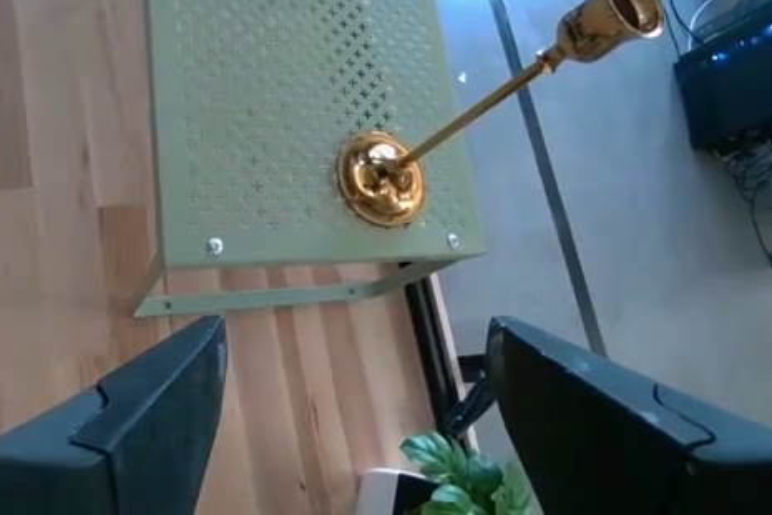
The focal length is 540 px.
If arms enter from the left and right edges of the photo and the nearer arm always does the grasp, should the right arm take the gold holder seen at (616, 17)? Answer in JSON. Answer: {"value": "yes"}
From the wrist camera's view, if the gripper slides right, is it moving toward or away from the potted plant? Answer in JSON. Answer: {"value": "toward"}
